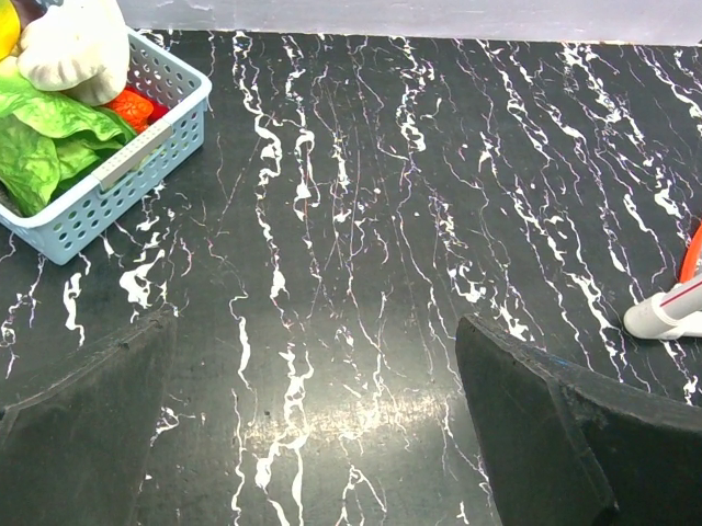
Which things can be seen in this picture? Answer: Plastic basket, vegetable-like items, marbled surface, gripper jaws, white and orange object
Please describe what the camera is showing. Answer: Two dark gripper jaws reach over a black and white marbled surface, with a basket of vegetable-like items at the upper left and a partly visible white and orange object at the right edge.
Compare the basket at [123, 164] with the spot at [304, 273]: which one is closer to the camera? Answer: The basket at [123, 164] sits closer.
i need the depth for the point at [132, 106] Answer: It's about 17.4 in away.
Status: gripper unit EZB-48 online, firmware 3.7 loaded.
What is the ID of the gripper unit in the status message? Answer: EZB-48
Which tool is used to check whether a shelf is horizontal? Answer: A spirit level
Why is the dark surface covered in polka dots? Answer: It has no polka dots; it has white, marble-like streaks.
Any idea how far the point at [132, 106] is from the basket at [123, 164]? Answer: Estimated: 3.8 in.
